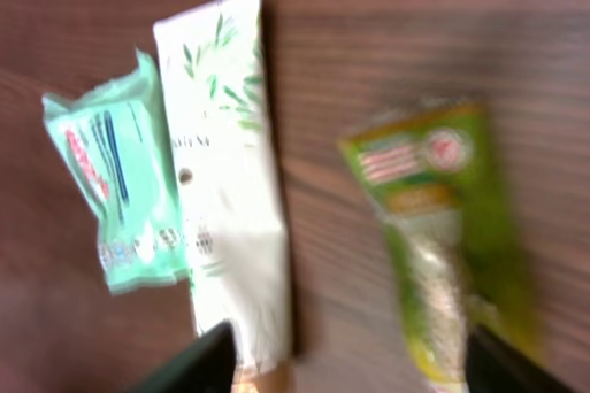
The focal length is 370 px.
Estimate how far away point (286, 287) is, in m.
0.212
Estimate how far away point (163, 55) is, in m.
0.200
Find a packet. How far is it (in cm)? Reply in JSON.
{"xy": [105, 126], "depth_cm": 20.3}
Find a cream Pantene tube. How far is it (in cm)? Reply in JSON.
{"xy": [207, 38], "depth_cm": 18.2}
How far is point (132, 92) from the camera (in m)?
0.199
